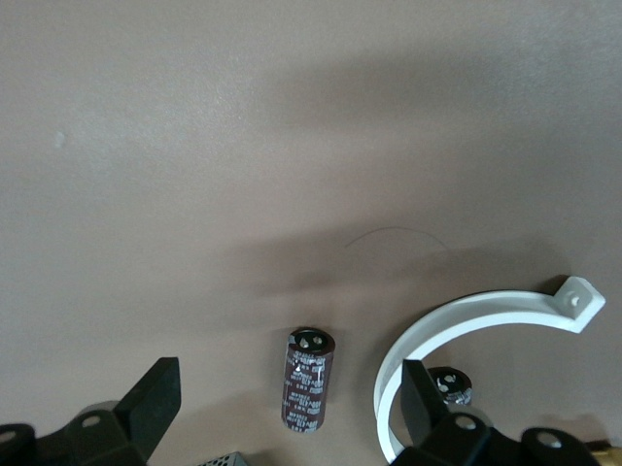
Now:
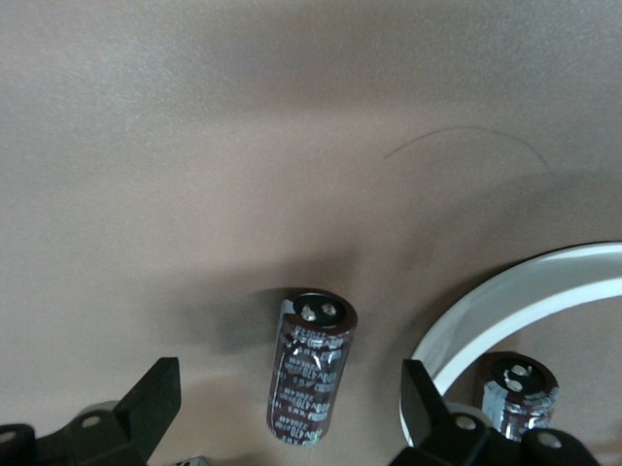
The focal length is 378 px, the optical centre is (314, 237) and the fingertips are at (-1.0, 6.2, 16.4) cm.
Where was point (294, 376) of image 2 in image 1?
[297, 384]
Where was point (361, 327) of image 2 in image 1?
[341, 352]
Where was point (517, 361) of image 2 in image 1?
[448, 372]
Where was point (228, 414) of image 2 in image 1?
[256, 417]
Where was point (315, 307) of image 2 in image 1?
[308, 339]
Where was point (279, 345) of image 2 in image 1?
[287, 364]
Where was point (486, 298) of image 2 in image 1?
[421, 327]
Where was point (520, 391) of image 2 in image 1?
[446, 392]
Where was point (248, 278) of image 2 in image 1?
[266, 322]
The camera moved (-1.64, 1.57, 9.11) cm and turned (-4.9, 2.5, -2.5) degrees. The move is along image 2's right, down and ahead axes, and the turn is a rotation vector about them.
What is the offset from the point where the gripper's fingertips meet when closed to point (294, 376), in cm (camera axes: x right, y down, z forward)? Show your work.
In image 1: (297, 384)
Lens distortion: small
With the camera's turn undone = (297, 384) rotated by (4.9, -2.5, 2.5) degrees = (276, 347)
Parallax in y = 347 - 376 = -29 px
Pixels from centre = 347 - 237 = 110 px
Depth = (focal length * move down - pixels from centre * move ahead) / parallax = (378 * 1.57 - 110 * 9.11) / (-29) = (593.46 - 1002.1) / (-29) = -408.64 / (-29) = 14.1 cm
Right of the camera = (x - centre x) * depth / focal length = (294 - 314) * 14.1 / 378 = -0.7 cm
Down from the camera = (y - centre y) * depth / focal length = (376 - 237) * 14.1 / 378 = 5.2 cm
Offset = (right, down, depth) - fingertips = (-0.7, 5.2, 14.1) - (-1.0, 6.2, 16.4) = (0.3, -1.0, -2.3) cm
Would closing now pinch that exact spot? maybe
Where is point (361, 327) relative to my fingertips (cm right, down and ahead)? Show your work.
In image 1: (341, 352)
Lens distortion: small
With the camera's turn undone = (341, 352) rotated by (4.9, -2.5, 2.5) degrees = (320, 318)
Parallax in x = 320 - 361 = -41 px
Pixels from centre = 320 - 314 = 6 px
Depth = (focal length * move right - pixels from centre * move ahead) / parallax = (378 * (-1.64) - 6 * 9.11) / (-41) = (-619.92 - 54.66) / (-41) = -674.58 / (-41) = 16.5 cm
Right of the camera = (x - centre x) * depth / focal length = (361 - 314) * 16.5 / 378 = 2.1 cm
Down from the camera = (y - centre y) * depth / focal length = (327 - 237) * 16.5 / 378 = 3.9 cm
Offset = (right, down, depth) - fingertips = (2.1, 3.9, 16.5) - (-1.0, 6.2, 16.4) = (3.1, -2.3, 0.1) cm
Would closing now pinch that exact spot? no
